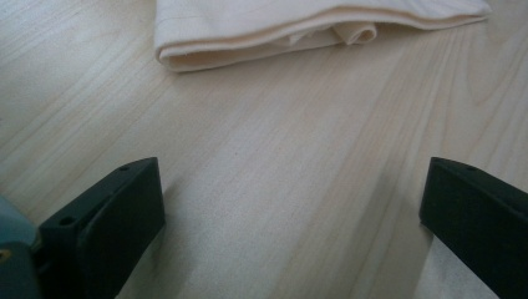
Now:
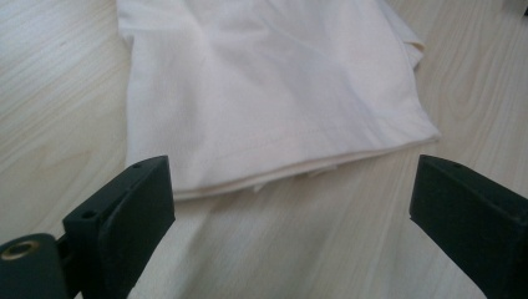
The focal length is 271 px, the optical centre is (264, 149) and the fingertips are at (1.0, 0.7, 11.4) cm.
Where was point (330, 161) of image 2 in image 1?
[371, 14]
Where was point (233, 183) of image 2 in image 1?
[268, 32]
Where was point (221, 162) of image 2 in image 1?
[255, 13]
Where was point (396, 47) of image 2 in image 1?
out of view
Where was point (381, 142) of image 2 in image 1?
[425, 11]
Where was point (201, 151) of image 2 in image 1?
[233, 4]
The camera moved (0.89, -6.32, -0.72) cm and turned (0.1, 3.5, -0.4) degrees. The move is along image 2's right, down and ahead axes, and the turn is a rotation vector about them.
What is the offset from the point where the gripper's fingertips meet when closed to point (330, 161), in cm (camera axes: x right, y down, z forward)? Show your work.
Match in image 1: (371, 14)
Lens distortion: small
With the camera's turn undone = (371, 14) rotated by (-0.1, -3.5, 0.4) degrees = (353, 18)
Disparity in y = 18 − 161 = -143 px
Pixels from centre = 18 − 149 = -131 px
Depth = (focal length × move down − pixels from centre × move ahead) / disparity = (271 × (-6.32) − (-131) × (-0.72)) / (-143) = (-1712.72 − 94.32) / (-143) = -1807.04 / (-143) = 12.6 cm
Right of the camera = (x − centre x) × depth / focal length = (330 − 264) × 12.6 / 271 = 3.1 cm
Down from the camera = (y − centre y) × depth / focal length = (161 − 149) × 12.6 / 271 = 0.6 cm
Offset = (right, down, depth) − fingertips = (3.1, 0.6, 12.6) − (1.0, 0.7, 11.4) = (2.1, -0.1, 1.2) cm
If I closed now, would that point be between the fingertips? maybe
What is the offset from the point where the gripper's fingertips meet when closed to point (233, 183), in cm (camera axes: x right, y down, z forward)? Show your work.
Match in image 1: (268, 32)
Lens distortion: small
With the camera's turn undone = (268, 32) rotated by (-0.1, -3.5, 0.4) degrees = (252, 32)
Disparity in y = 32 − 183 = -151 px
Pixels from centre = 32 − 149 = -117 px
Depth = (focal length × move down − pixels from centre × move ahead) / disparity = (271 × (-6.32) − (-117) × (-0.72)) / (-151) = (-1712.72 − 84.24) / (-151) = -1796.96 / (-151) = 11.9 cm
Right of the camera = (x − centre x) × depth / focal length = (233 − 264) × 11.9 / 271 = -1.4 cm
Down from the camera = (y − centre y) × depth / focal length = (183 − 149) × 11.9 / 271 = 1.5 cm
Offset = (right, down, depth) − fingertips = (-1.4, 1.5, 11.9) − (1.0, 0.7, 11.4) = (-2.4, 0.8, 0.5) cm
If I closed now, would that point be between the fingertips? maybe
